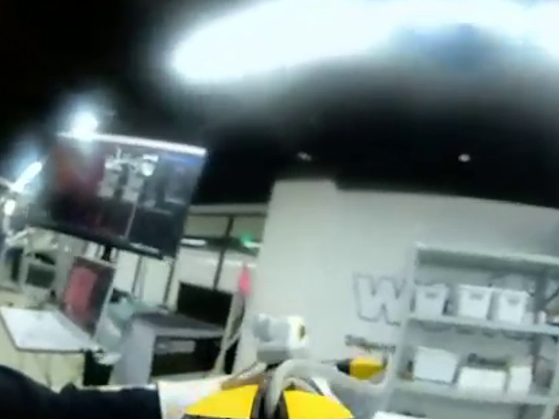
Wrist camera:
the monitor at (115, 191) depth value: 769 millimeters.
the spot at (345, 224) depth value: 3113 millimeters.
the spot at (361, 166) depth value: 3086 millimeters.
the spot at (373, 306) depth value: 2654 millimeters.
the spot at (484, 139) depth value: 2085 millimeters.
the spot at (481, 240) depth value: 2418 millimeters.
